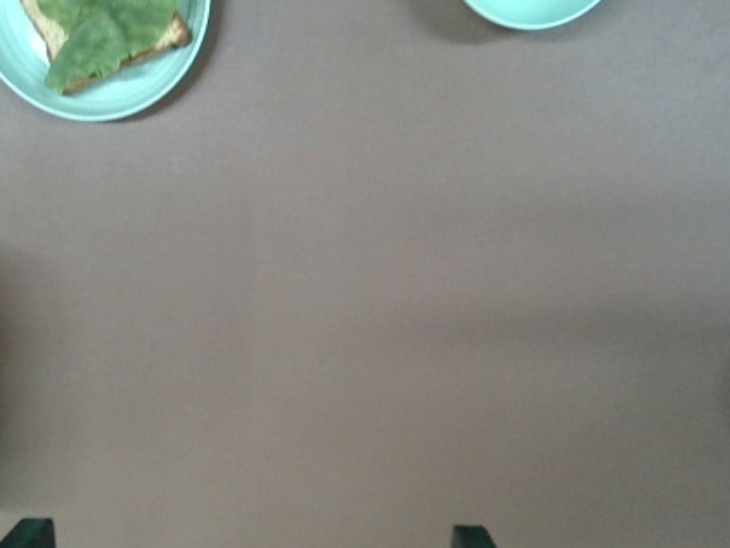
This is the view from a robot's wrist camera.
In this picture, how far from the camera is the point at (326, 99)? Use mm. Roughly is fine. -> 559 mm
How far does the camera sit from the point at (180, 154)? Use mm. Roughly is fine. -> 564 mm
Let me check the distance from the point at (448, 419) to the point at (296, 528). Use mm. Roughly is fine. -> 186 mm
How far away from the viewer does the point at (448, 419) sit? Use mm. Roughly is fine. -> 626 mm
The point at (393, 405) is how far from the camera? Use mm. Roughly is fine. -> 621 mm
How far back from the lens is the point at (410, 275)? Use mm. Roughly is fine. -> 595 mm
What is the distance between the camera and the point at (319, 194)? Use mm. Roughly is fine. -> 576 mm
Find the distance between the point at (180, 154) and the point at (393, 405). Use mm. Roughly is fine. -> 294 mm
